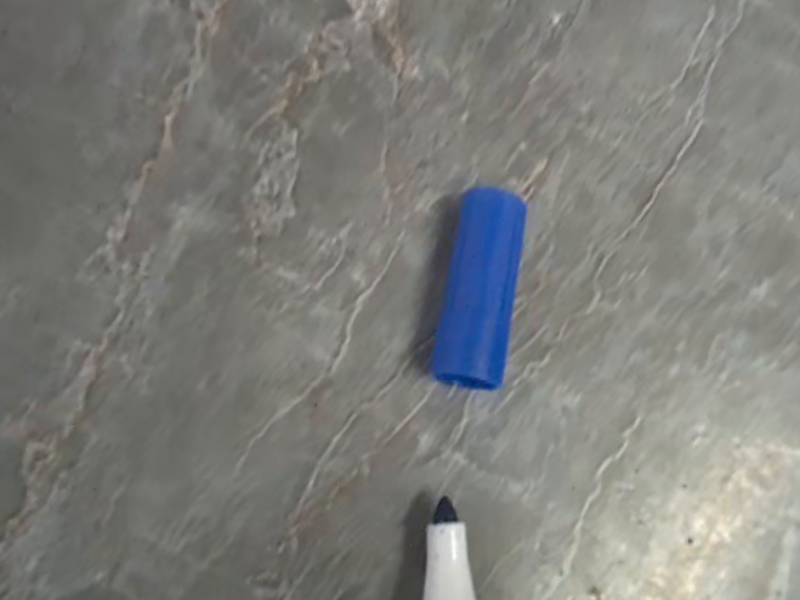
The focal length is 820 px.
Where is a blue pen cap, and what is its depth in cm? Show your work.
Position in the image: (489, 236)
Endpoints: (464, 388), (497, 189)
Size in the image = √((497 - 464)² + (388 - 189)²) = 202 px
Physical size ≈ 3.5 cm
Distance from the camera = focal length · physical size / size in the image = 820 · 3.5 / 202 = 14.2 cm
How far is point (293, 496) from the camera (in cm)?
15.1
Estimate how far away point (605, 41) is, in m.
0.17
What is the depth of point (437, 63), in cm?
16.6
